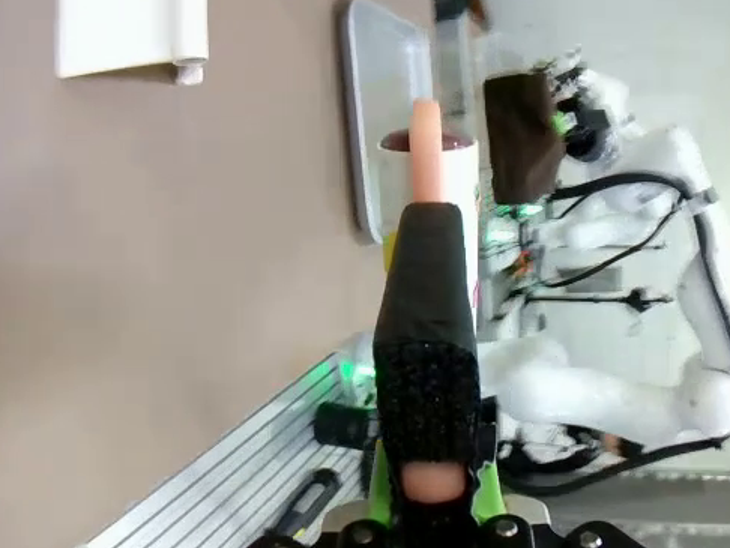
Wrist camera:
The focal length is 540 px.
Relative to the camera, point (663,24) sits at a depth of 310.6 centimetres.
In this photo, of point (320,341) and point (549,383), the one closer to the camera is point (320,341).
From the lens, point (666,334) is about 351.4 centimetres away.
In this image, the depth of point (454,254) is roughly 13.1 centimetres.
